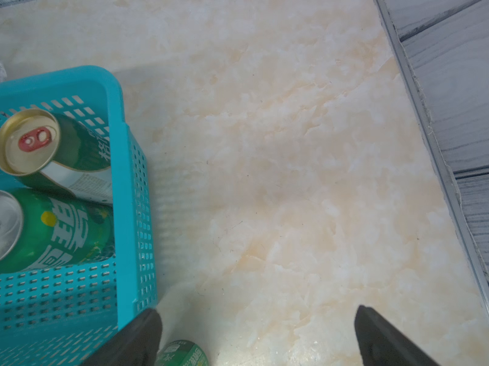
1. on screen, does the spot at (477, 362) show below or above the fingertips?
below
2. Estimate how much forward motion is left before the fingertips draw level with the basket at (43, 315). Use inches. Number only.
3.7
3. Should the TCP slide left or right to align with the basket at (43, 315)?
left
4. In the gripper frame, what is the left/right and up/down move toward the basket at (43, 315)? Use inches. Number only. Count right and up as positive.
-10.3, -5.7
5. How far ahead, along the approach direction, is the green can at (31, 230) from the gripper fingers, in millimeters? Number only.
61
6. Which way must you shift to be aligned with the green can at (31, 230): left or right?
left
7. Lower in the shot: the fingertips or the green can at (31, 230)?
the fingertips
